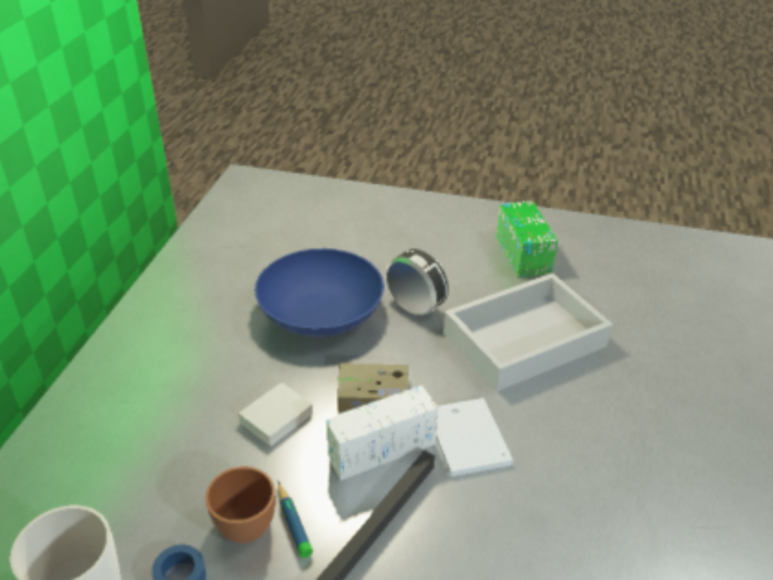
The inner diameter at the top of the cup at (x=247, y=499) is 6 centimeters.
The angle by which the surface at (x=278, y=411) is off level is 0 degrees.
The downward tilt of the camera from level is 38 degrees.
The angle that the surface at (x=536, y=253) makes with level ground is 89 degrees.
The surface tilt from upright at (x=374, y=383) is 90 degrees.
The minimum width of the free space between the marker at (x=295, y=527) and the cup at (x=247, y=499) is 1 centimeter.
